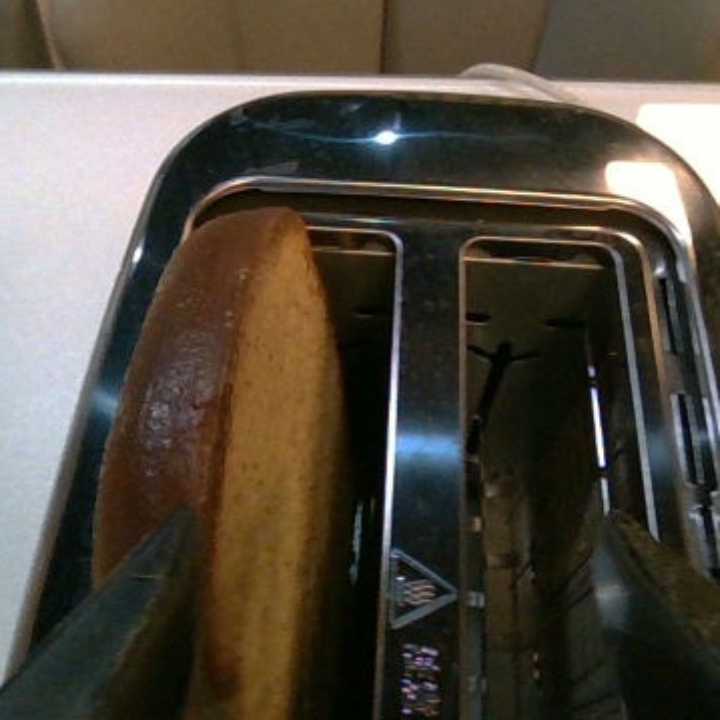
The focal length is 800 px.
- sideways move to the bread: Left by 2.2 cm.
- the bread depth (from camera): 12.6 cm.
